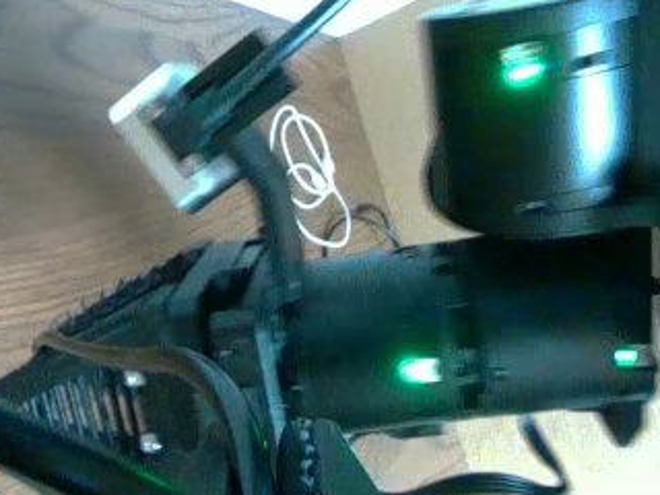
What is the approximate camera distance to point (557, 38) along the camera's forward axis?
161 mm

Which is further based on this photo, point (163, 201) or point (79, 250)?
point (163, 201)

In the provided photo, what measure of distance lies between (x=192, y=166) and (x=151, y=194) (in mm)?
331

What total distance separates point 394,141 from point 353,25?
171 mm

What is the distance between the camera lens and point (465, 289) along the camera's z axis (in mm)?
198

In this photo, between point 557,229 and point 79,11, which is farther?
point 79,11

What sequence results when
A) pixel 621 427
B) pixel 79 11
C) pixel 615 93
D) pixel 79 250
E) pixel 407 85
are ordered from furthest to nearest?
pixel 407 85
pixel 79 11
pixel 79 250
pixel 621 427
pixel 615 93

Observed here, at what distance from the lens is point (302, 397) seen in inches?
7.81

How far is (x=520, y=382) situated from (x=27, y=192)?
0.323 m

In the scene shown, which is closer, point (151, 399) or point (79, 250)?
point (151, 399)

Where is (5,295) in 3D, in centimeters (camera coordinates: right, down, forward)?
(-18.5, 2.8, 36.7)

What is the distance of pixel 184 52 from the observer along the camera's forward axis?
0.596 m

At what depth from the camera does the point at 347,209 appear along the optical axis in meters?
0.829

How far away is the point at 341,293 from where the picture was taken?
20.5 centimetres

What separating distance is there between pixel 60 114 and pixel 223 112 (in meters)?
0.302

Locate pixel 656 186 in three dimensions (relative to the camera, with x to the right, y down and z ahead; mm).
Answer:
(82, -16, 175)

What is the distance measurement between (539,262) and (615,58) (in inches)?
2.38

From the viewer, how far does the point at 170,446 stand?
18.7 cm

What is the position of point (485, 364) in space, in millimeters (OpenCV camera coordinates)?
(43, 33, 194)

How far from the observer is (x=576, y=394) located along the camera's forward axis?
0.198 meters

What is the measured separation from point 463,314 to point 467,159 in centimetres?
4.4

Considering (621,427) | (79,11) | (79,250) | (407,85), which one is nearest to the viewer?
(621,427)

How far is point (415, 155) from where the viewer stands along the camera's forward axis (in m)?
0.937
